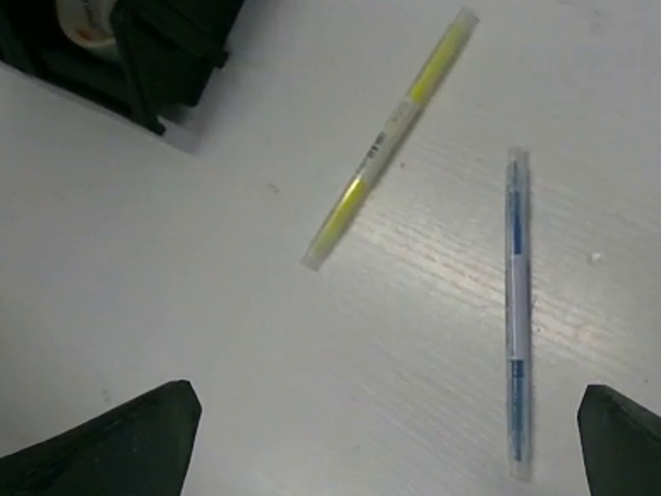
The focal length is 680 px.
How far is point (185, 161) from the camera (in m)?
0.40
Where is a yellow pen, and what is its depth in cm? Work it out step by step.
Position in the image: (398, 125)
Edge pixels: (308, 267), (471, 12)
Size in the image = sqrt((471 - 308)**2 + (267 - 12)**2) = 303 px
Actual size ~ 15.4 cm
Distance = focal length * actual size / size in the image = 680 * 15.4 / 303 = 34.6 cm
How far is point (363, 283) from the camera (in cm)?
34.1
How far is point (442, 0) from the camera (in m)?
0.35
